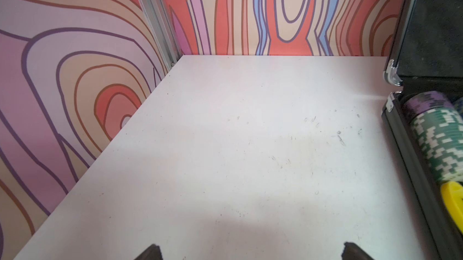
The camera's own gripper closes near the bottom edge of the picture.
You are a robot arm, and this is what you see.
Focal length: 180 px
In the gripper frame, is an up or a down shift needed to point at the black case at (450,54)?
up
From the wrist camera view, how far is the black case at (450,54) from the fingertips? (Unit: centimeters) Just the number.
29.6
